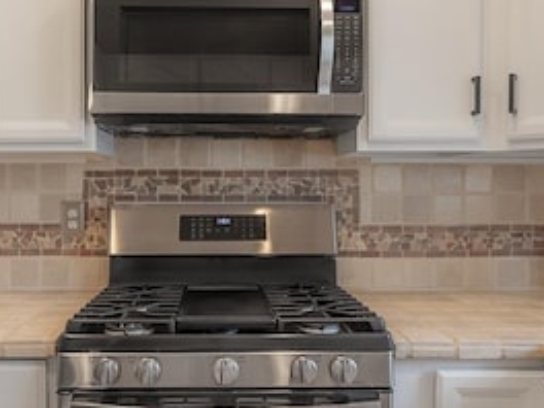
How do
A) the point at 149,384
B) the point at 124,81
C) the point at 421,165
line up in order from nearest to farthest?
1. the point at 149,384
2. the point at 124,81
3. the point at 421,165

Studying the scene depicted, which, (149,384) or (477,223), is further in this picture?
(477,223)

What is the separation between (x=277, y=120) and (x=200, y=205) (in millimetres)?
416

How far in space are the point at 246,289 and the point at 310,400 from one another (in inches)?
24.0

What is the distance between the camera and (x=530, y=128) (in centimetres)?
178

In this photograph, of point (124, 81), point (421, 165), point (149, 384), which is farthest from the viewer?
point (421, 165)

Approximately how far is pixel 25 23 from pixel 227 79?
0.58 m

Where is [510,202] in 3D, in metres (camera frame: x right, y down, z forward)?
(0.78, 0.00, 2.20)

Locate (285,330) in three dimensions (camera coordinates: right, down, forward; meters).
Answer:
(0.03, 0.29, 1.50)

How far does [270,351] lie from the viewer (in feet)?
4.75

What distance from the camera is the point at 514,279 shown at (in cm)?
220

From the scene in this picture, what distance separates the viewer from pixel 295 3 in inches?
67.6

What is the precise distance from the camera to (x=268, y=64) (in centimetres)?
172

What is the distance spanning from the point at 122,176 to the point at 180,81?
52 cm

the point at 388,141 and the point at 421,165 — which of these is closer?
the point at 388,141

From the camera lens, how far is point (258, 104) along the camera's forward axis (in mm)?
1713

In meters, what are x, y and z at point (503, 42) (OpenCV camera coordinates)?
(0.63, -0.44, 1.81)

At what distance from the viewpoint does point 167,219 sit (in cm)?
205

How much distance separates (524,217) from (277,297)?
921 mm

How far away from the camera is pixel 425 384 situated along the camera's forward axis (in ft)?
4.99

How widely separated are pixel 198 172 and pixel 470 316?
3.04ft

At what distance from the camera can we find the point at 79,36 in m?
1.75

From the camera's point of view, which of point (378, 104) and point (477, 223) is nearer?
point (378, 104)
